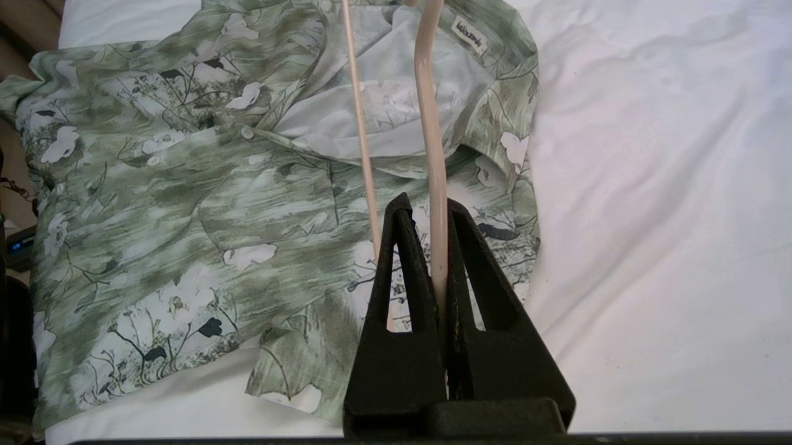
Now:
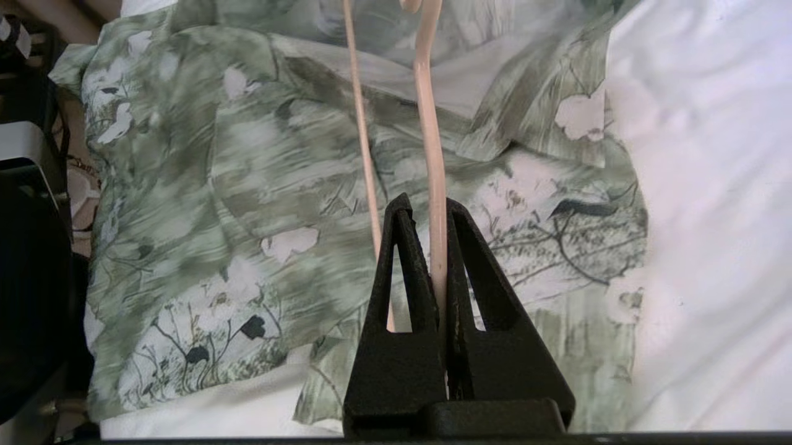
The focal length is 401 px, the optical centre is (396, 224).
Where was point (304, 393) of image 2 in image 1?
[255, 371]
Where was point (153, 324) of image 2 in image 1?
[111, 330]
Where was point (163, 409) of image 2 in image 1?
[120, 403]
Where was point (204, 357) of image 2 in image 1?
[161, 354]
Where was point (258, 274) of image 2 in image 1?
[215, 280]
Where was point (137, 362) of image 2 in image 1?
[95, 365]
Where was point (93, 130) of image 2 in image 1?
[30, 150]
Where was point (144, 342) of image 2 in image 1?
[102, 347]
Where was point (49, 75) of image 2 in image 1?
out of view
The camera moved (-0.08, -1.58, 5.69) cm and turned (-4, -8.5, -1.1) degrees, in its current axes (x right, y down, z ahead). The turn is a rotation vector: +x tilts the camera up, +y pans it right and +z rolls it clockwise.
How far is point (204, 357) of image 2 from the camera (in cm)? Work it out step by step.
In image 1: (161, 354)
Lens distortion: small
Without the rotation = (161, 354) rotated by (4, 8.5, 1.1) degrees = (237, 312)
Parallax in y = 312 − 357 = -45 px
Pixels from centre = 312 − 224 = 88 px
Depth = (focal length × move down − pixels from centre × move ahead) / parallax = (401 × (-1.58) − 88 × 5.69) / (-45) = (-633.58 − 500.72) / (-45) = -1134.3 / (-45) = 25.2 cm
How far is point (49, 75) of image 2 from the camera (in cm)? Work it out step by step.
In image 1: out of view, so can't triangulate
Depth by eye ≈ 47.1 cm
